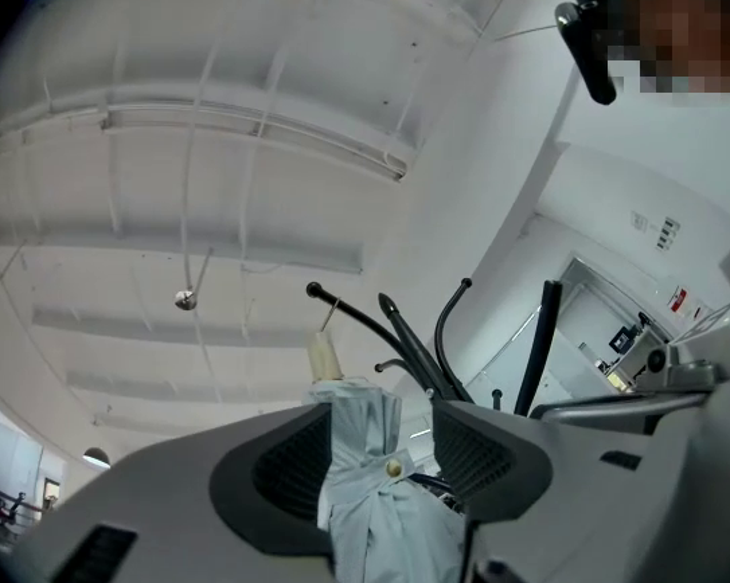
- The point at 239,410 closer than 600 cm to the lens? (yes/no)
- yes
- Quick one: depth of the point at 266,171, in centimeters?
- approx. 161.6 cm
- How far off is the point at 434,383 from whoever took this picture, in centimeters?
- approx. 19.5 cm
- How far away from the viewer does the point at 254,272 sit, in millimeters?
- approx. 2056 mm
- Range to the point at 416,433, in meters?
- approx. 3.262 m
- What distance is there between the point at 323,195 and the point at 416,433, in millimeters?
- approx. 4118 mm
